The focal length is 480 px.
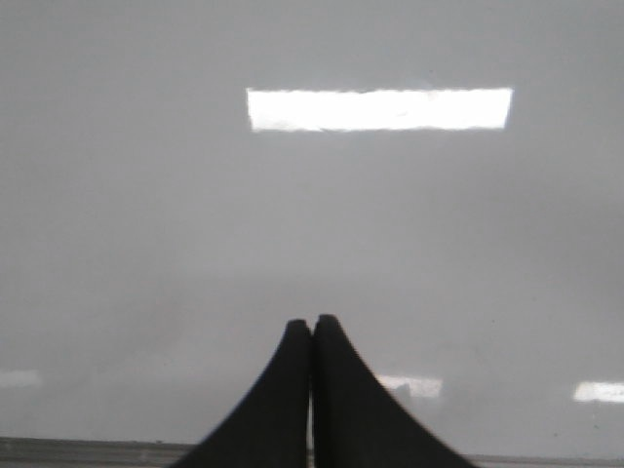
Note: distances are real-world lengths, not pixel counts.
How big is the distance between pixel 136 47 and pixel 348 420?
0.291 m

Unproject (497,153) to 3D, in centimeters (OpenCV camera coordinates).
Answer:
(10.6, -4.1, 27.9)

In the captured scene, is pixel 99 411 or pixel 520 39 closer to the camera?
pixel 99 411

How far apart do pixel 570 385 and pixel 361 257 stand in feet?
0.425

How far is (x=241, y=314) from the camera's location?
27.3 centimetres

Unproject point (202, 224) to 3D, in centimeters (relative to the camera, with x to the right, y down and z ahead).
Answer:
(-6.7, 0.1, 28.4)

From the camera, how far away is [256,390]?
0.269 feet

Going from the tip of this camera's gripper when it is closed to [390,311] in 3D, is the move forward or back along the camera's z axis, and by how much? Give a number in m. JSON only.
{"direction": "forward", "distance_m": 0.151}

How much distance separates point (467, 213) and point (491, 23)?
0.115m

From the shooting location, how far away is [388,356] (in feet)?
0.866

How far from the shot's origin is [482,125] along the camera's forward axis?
281 millimetres

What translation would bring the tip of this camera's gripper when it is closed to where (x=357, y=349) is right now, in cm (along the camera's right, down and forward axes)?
(2.2, 3.8, 14.8)

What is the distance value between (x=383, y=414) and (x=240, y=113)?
0.804 ft

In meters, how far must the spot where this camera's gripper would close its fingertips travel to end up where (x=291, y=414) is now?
0.043

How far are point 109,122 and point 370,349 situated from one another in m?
0.208

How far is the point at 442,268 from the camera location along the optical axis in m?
0.271

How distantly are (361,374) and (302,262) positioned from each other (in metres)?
0.190

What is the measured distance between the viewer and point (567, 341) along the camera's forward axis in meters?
0.260

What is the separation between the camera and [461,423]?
256 mm

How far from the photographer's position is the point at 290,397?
79 mm

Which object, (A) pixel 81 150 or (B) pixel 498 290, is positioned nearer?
(B) pixel 498 290

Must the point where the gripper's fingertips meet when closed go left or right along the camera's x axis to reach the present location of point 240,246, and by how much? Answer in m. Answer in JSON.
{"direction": "left", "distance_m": 0.045}

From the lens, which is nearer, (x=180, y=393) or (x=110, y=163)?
(x=180, y=393)

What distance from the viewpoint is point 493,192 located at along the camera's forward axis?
276 mm

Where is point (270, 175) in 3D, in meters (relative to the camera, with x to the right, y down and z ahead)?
(-0.027, -0.029, 0.286)
